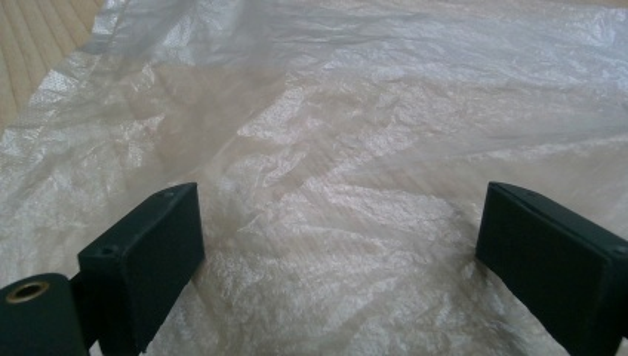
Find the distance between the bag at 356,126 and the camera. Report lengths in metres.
0.121
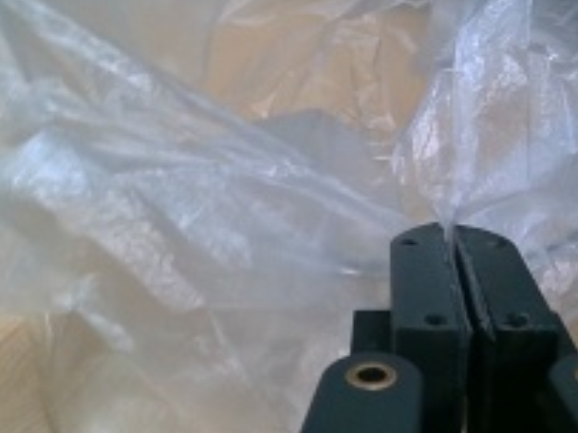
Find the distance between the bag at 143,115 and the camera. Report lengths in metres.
0.168
